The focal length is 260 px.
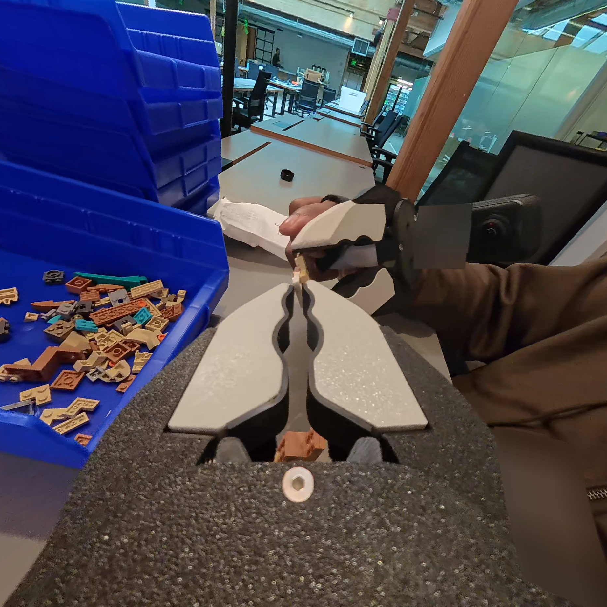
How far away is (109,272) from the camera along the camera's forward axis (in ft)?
1.002

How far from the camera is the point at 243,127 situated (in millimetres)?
3699

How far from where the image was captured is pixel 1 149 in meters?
0.269

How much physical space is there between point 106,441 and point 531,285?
1.589 feet

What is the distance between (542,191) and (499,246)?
676 millimetres

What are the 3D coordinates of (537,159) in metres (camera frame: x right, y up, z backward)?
(0.552, 0.341, -0.635)

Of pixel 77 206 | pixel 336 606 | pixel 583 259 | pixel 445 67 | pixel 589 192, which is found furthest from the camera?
pixel 583 259

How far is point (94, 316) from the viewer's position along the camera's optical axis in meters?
0.253

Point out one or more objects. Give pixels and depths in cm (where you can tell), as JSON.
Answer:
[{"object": "white folded paper", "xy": [251, 221]}, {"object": "brown sleeve", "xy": [497, 330], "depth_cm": 39.1}]

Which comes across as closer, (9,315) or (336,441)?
(336,441)

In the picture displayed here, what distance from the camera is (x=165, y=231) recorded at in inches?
10.78

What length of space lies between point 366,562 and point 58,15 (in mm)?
364

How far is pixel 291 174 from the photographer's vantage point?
0.989m

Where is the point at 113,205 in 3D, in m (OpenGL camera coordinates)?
(-0.192, 0.099, -0.263)

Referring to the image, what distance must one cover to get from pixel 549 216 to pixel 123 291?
2.983ft

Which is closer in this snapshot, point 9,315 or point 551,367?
point 9,315

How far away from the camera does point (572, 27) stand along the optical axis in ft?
9.863

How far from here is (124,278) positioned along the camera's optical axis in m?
0.291
